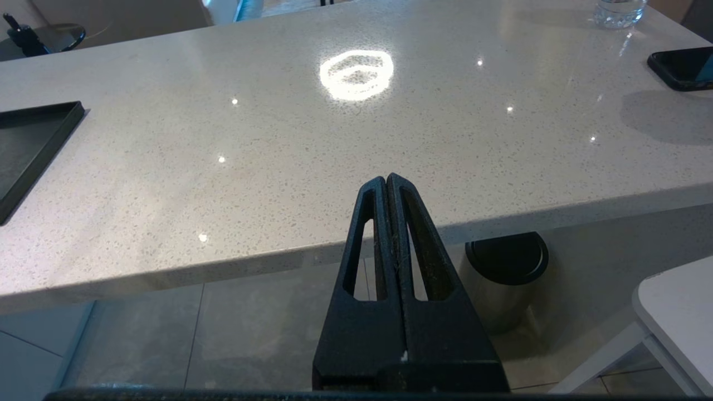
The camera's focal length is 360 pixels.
- Pixel (623,318) — depth in inches? Digits only.
= 27.5
- What's the distance to pixel (166,263) from the camera position in inches? Digits only.
= 14.0
- Can you tell how far pixel (628,381) is from the camera in inches? Digits only.
= 36.6
